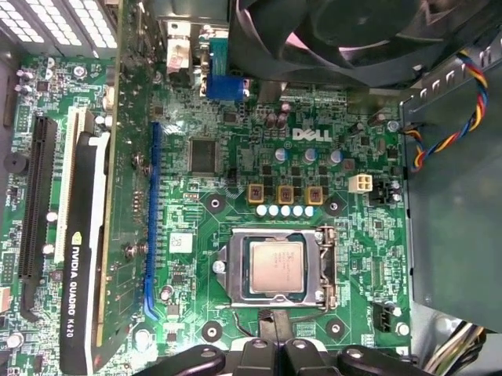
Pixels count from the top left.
Which of the cpu or the black knuckles would a ball rolled straight from the camera at constant speed hit first, if aimed at each in turn?
The black knuckles

If the camera moved only as far as the cpu is away, would it still fall short of the black knuckles?
No

